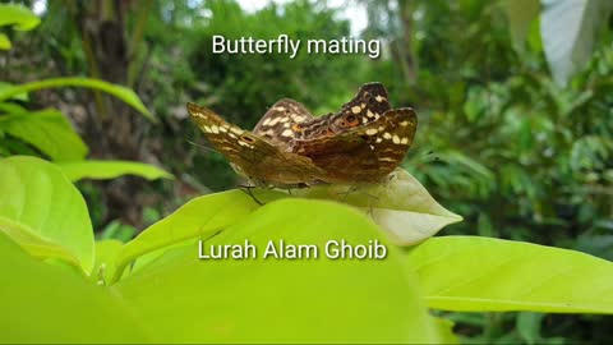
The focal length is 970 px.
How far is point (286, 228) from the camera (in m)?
0.168
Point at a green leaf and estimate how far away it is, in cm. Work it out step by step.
Location: (392, 207)
Edge pixels: (257, 194), (459, 220)
Apparent size = √((459 - 257)² + (220 - 194)²) = 204 px
Real size ≈ 4.8 cm
Depth = focal length × real size / apparent size = 970 × 4.8 / 204 = 22.8 cm
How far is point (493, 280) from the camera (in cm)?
20.0
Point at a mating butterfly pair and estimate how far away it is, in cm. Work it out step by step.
Location: (316, 142)
Edge pixels: (213, 145), (413, 137)
Apparent size = √((413 - 213)² + (145 - 137)²) = 200 px
Real size ≈ 4.8 cm
Depth = focal length × real size / apparent size = 970 × 4.8 / 200 = 23.3 cm
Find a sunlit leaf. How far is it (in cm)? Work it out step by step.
Location: (110, 170)
Edge pixels: (58, 165), (171, 174)
Apparent size = √((171 - 58)² + (174 - 165)²) = 113 px
Real size ≈ 4.3 cm
Depth = focal length × real size / apparent size = 970 × 4.3 / 113 = 36.9 cm
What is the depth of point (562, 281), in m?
0.198
